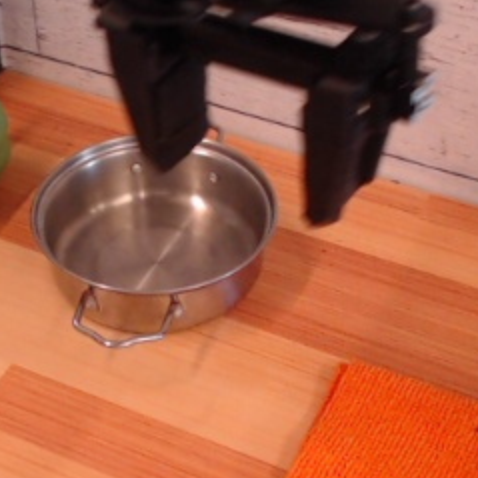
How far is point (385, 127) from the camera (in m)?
0.34
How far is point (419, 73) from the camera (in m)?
0.31
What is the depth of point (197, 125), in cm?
37.3
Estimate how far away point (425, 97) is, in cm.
31.1
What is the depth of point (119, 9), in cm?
33.3
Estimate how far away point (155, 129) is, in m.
0.35
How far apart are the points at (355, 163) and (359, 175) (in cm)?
2.9
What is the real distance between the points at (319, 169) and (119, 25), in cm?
6.7
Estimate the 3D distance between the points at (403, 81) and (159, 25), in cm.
7.1
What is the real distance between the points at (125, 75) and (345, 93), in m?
0.07
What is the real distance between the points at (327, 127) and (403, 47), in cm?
2.9
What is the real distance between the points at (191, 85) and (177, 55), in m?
0.01
